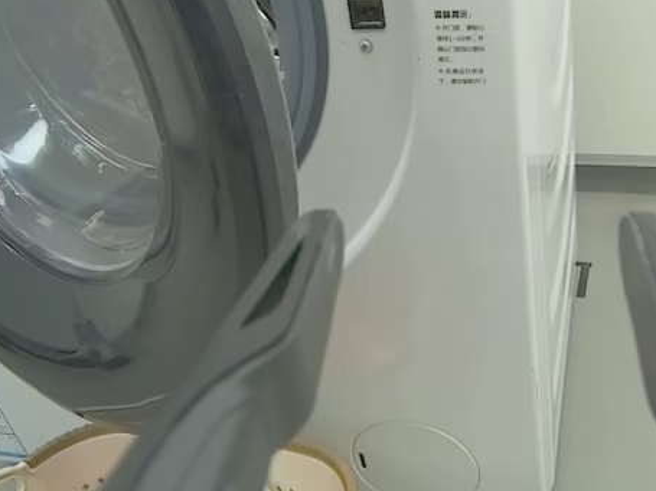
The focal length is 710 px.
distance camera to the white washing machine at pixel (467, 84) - 15.2 in
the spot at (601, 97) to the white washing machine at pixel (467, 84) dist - 26.0 in
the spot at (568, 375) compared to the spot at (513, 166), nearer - the spot at (513, 166)
